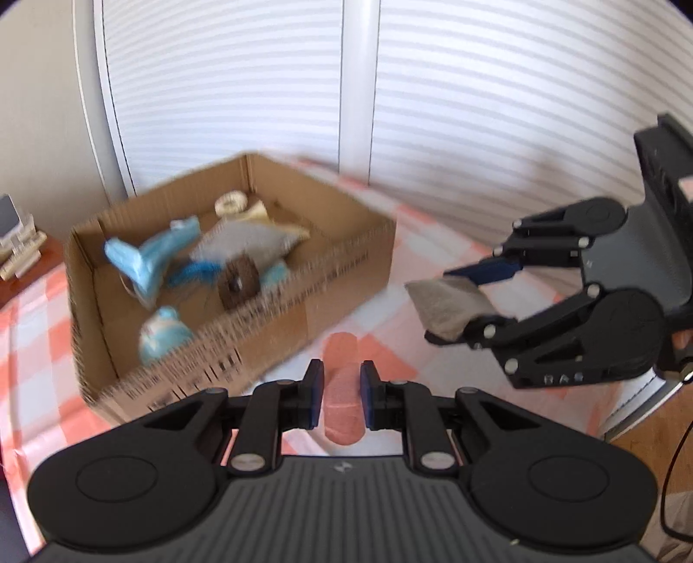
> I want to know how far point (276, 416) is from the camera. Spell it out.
eight centimetres
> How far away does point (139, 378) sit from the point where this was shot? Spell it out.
fourteen centimetres
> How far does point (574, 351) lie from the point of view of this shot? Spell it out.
twelve centimetres
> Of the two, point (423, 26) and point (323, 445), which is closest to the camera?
point (323, 445)
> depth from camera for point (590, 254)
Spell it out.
fourteen centimetres
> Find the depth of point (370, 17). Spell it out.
thirty-one centimetres
